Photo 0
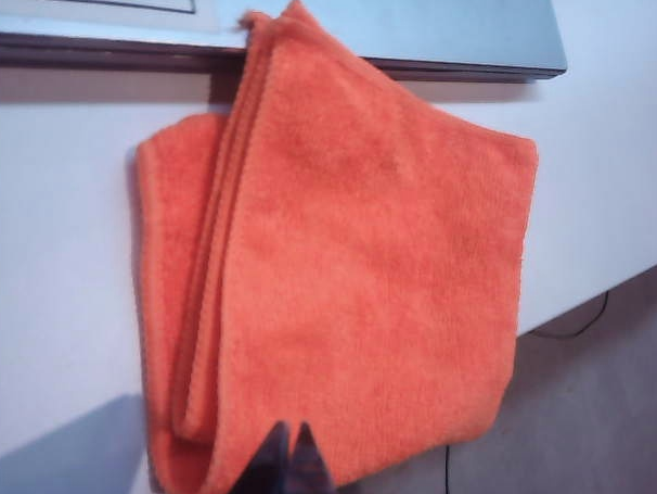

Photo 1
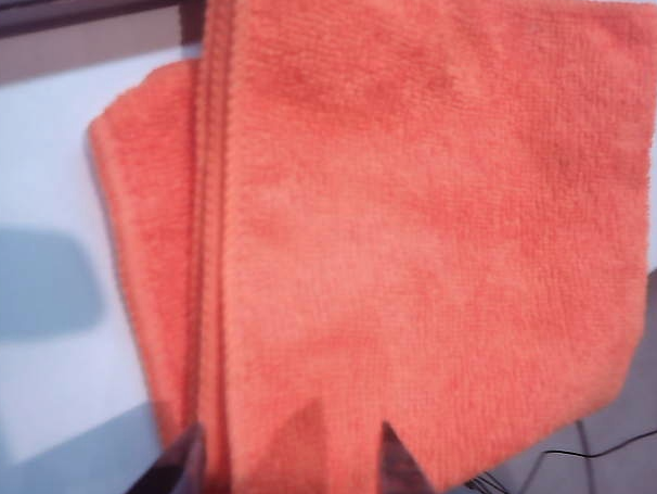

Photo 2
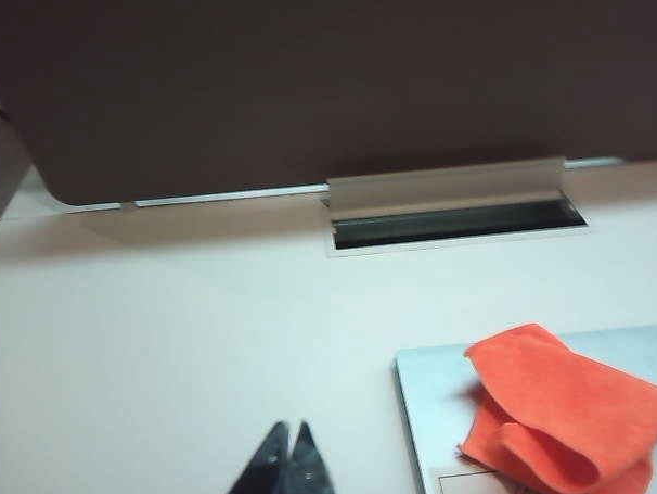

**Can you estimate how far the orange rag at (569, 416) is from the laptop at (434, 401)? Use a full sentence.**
The Euclidean distance from the laptop at (434, 401) to the orange rag at (569, 416) measures 0.126 m.

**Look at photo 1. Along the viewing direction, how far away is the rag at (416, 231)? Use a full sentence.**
The estimated depth of the rag at (416, 231) from the camera is 0.147 m.

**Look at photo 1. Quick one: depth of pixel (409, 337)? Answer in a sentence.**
The distance from the camera to pixel (409, 337) comes out to 0.139 m.

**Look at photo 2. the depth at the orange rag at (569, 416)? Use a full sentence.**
From where the picture was taken, the orange rag at (569, 416) is about 0.442 m away.

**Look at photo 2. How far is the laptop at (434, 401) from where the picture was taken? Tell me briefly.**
The laptop at (434, 401) is at a depth of 0.505 m.

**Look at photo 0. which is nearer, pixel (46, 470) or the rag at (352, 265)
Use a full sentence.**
In the comparison between pixel (46, 470) and the rag at (352, 265), the closer to the camera is pixel (46, 470).

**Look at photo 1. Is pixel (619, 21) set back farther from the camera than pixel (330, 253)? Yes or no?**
yes

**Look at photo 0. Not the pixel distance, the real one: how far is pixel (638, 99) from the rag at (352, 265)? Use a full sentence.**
Measured point to point, pixel (638, 99) and the rag at (352, 265) are 0.337 m apart.

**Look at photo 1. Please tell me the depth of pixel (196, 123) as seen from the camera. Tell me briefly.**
The picture puts pixel (196, 123) at a depth of 0.127 m.

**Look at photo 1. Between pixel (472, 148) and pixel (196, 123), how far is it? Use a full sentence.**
Pixel (472, 148) lies at a distance from pixel (196, 123) of about 0.086 m.

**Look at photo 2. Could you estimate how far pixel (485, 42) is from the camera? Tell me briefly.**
The z-distance from the camera to pixel (485, 42) is 0.646 m.

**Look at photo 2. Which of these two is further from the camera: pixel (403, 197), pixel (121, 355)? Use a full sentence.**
Between pixel (403, 197) and pixel (121, 355), the one lying at greater depth is pixel (403, 197).

